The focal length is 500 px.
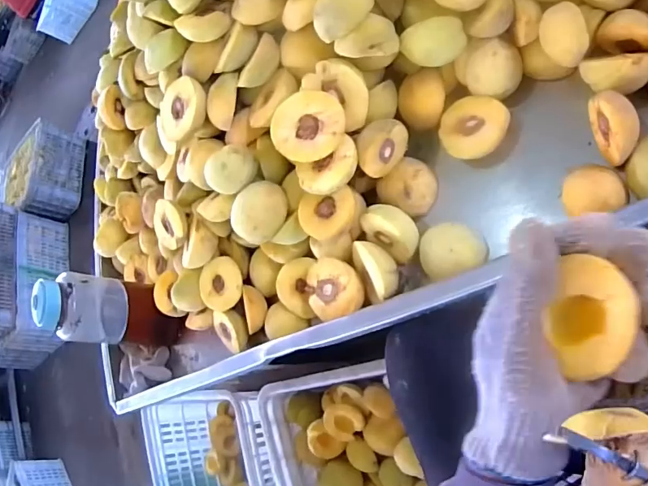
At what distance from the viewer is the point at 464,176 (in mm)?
534

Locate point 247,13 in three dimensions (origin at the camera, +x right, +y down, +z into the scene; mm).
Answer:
(-99, -250, 518)

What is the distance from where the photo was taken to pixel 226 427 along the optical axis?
111.0cm

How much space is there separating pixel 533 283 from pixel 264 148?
1.338 feet

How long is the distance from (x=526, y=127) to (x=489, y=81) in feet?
0.223

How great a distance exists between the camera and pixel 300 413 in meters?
0.830

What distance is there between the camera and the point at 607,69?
0.381 metres

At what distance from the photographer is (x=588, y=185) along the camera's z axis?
1.299ft

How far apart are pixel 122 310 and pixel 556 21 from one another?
67.4 centimetres

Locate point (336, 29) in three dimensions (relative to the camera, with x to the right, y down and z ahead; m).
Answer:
(0.003, -0.202, 0.451)

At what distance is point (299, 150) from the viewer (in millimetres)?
495

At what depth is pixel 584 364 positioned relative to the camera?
22.7 cm

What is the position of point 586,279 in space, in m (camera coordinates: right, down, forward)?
(0.128, 0.019, 0.222)

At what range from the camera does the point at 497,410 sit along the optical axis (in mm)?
241

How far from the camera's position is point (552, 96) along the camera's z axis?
47.7cm
